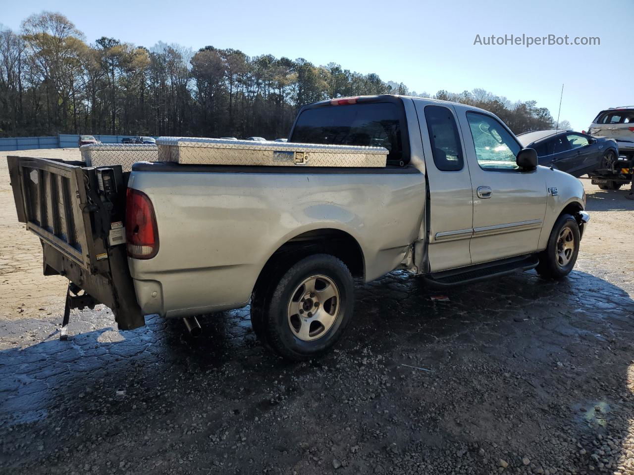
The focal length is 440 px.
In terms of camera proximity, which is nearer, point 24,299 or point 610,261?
point 24,299

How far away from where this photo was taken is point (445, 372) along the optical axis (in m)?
3.29

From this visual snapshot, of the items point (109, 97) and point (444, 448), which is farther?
point (109, 97)

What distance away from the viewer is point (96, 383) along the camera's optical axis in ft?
9.93

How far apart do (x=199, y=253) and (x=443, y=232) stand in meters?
2.33

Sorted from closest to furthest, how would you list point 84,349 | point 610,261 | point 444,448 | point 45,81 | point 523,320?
point 444,448 → point 84,349 → point 523,320 → point 610,261 → point 45,81

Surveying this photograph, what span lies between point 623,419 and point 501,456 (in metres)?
0.99

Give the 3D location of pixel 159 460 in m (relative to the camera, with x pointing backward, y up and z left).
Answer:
(-2.33, -1.19, 0.84)

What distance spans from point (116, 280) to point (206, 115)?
71.2 meters

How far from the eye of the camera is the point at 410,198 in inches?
147

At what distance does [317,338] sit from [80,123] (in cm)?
7004

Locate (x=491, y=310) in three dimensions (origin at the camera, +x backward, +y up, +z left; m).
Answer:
(-4.62, -0.78, -1.85)

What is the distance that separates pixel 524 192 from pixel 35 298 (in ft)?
17.5

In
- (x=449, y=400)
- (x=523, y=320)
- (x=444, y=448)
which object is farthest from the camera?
(x=523, y=320)

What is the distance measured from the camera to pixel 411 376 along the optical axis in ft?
10.6

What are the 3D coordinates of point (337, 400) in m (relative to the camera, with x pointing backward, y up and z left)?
(-2.92, -1.09, -0.13)

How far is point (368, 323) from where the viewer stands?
4176 mm

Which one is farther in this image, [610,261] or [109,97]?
[109,97]

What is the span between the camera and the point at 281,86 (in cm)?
7494

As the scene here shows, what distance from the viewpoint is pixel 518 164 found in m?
4.58

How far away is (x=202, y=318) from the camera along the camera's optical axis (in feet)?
13.8

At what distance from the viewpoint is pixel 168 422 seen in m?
2.64

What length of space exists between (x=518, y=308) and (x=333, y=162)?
9.22 feet
